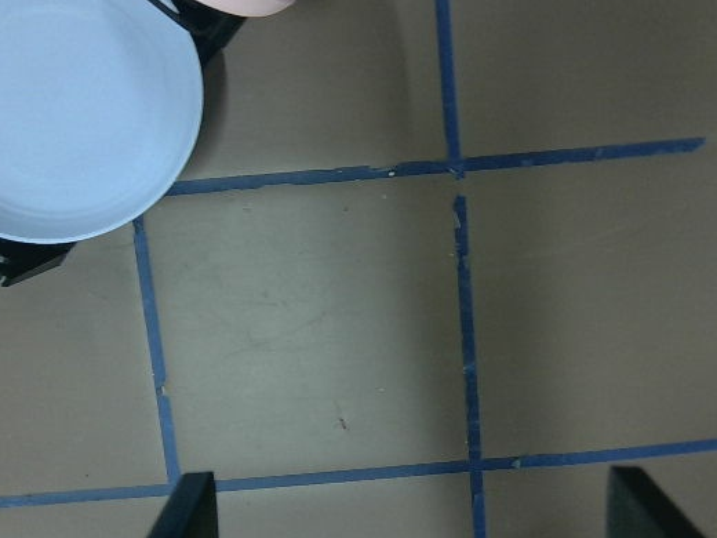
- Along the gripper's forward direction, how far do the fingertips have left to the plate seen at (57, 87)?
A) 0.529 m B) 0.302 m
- B
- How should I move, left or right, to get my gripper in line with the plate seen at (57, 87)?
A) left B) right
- A
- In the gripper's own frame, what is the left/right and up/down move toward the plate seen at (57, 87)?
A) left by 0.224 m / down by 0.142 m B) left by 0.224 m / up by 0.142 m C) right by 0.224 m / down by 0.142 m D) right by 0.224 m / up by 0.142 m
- B
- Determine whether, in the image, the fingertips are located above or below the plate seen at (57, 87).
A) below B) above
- A
